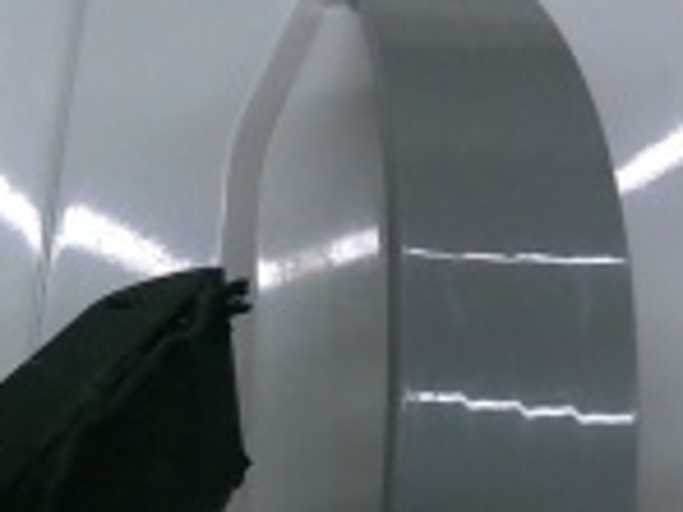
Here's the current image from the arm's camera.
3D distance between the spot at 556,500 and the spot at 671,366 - 50 mm
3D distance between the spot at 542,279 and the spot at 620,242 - 9 mm
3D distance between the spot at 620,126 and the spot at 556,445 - 72 mm
